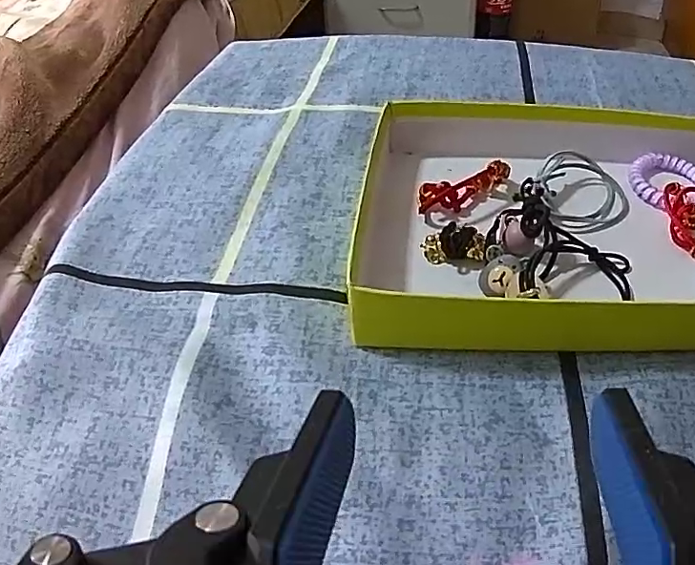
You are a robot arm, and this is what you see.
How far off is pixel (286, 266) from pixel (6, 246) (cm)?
I'd say 37.9 centimeters.
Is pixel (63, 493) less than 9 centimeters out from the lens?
no
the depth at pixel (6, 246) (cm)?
Pixel (6, 246) sits about 49.9 centimeters away.
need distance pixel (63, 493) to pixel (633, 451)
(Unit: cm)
Looks like 20.2 centimeters.
